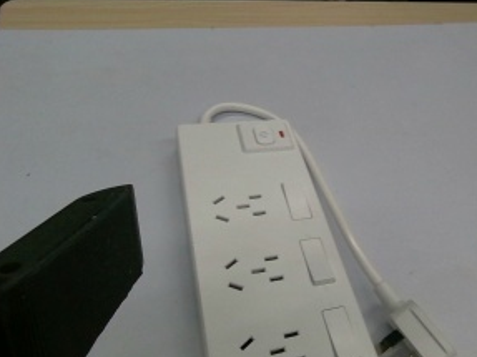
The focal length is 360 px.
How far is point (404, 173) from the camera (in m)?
0.307
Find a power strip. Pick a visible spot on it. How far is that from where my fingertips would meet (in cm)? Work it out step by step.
Where the fingertips would meet: at (323, 200), depth ≈ 11.2 cm
Power strip: at (290, 346), depth ≈ 18.3 cm
Forward = object depth − fingertip depth = 18.3 − 11.2 = 7.1 cm
Right of the fingertips ≈ -1.0 cm
Down from the fingertips ≈ 7.5 cm
Distance = √(forward² + right² + down²) = √(7.1² + (-1.0)² + 7.5²) = 10.4 cm
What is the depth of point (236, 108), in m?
0.307
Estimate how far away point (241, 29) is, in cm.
39.1
